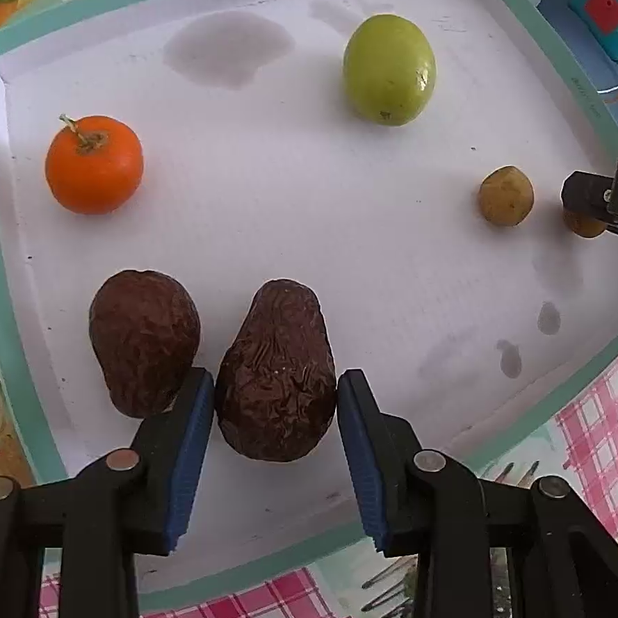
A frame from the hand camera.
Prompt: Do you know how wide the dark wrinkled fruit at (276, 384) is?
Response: 3.2 centimeters, roughly.

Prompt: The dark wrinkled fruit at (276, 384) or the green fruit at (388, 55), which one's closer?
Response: The closer one is the dark wrinkled fruit.

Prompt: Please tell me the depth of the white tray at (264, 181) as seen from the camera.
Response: I'd estimate 16.0 centimeters.

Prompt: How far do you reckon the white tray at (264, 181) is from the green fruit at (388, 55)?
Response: About 6.9 centimeters.

